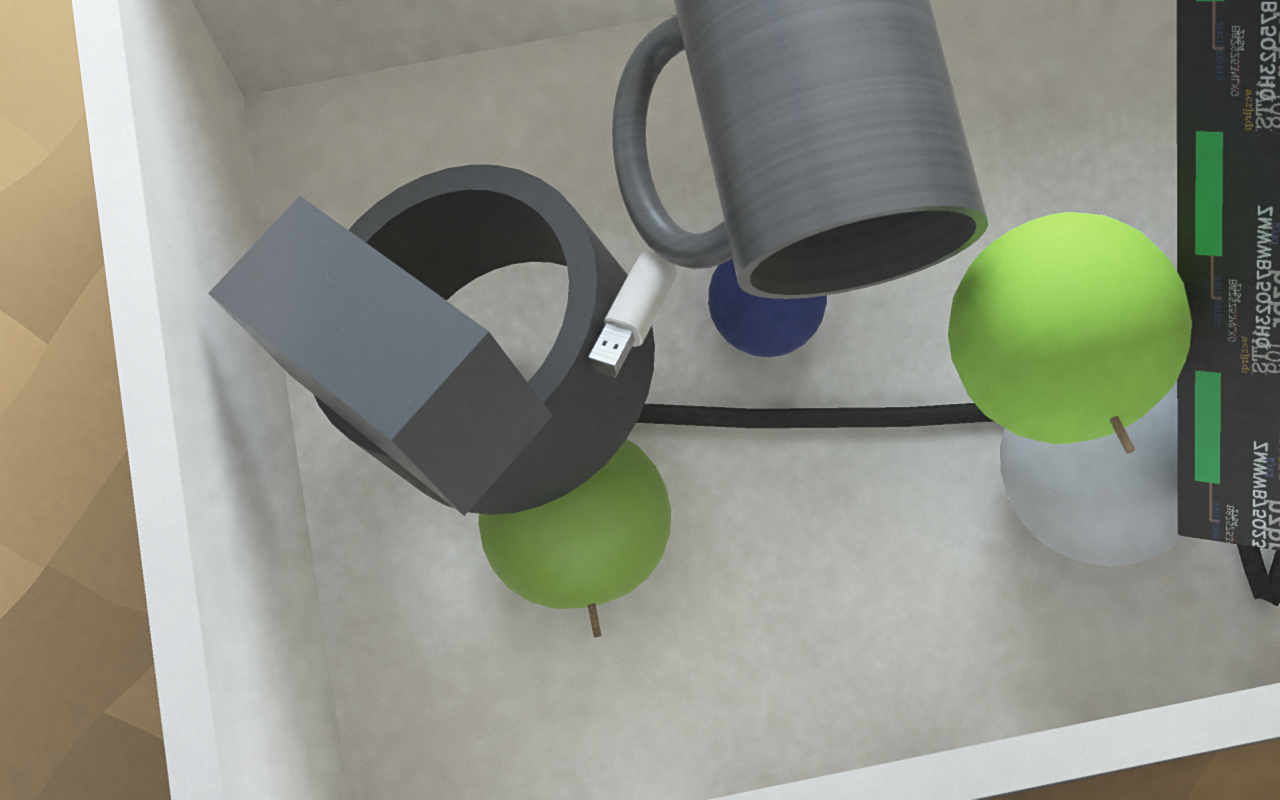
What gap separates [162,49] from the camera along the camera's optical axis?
0.491m

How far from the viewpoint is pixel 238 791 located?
409 mm

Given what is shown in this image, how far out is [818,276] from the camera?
1.567ft

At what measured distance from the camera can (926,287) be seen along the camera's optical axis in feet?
1.962

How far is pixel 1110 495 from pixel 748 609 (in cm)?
12.3

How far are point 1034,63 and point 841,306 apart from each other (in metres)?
0.115

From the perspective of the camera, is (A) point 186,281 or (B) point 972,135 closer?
(A) point 186,281

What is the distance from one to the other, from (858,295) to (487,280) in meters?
0.128

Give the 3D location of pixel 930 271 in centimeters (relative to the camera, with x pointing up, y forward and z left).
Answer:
(4.4, 59.9, -10.0)

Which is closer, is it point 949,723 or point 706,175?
point 949,723

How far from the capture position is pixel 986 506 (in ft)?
1.895

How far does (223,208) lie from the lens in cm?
53.8

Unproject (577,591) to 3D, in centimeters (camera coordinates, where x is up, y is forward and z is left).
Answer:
(-5.8, 52.8, 1.9)

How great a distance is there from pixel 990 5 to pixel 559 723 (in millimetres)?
295

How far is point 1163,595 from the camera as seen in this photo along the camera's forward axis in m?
0.569

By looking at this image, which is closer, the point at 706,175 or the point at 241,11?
the point at 241,11

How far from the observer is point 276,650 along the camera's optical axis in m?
0.486
